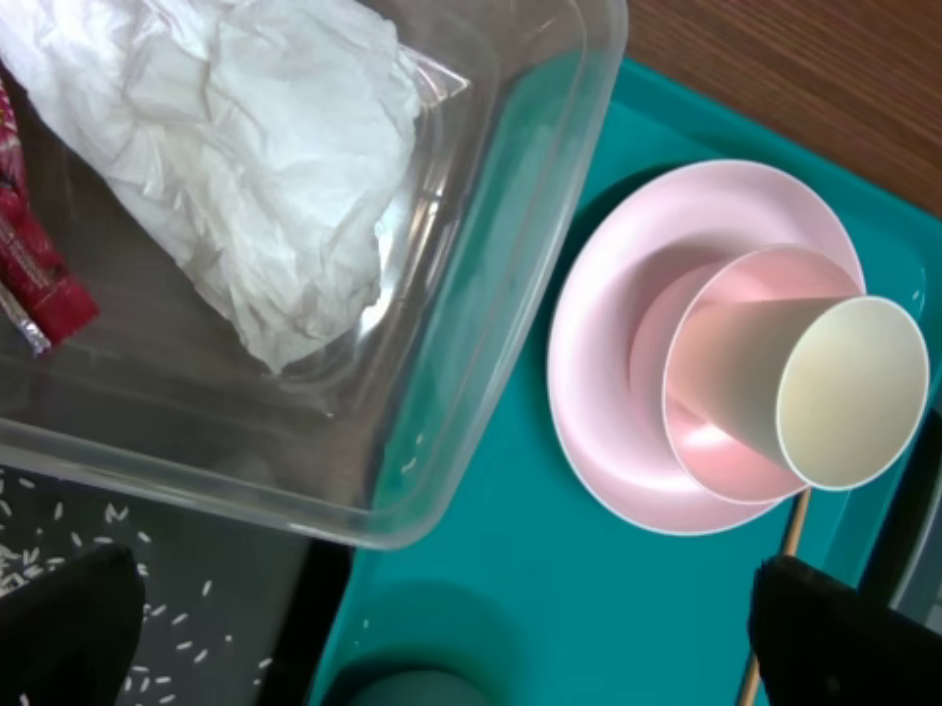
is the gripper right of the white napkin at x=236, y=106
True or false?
True.

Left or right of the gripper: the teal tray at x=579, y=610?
Right.

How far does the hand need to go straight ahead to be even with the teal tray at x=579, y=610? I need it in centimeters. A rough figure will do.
17 cm.

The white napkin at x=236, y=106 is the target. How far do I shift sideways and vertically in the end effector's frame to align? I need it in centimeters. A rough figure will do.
Left: 7 cm / up: 5 cm.

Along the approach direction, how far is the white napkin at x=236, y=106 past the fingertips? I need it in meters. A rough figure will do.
0.17 m.

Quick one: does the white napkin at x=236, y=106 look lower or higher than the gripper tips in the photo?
Higher.

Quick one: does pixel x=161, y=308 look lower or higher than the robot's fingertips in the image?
Higher.

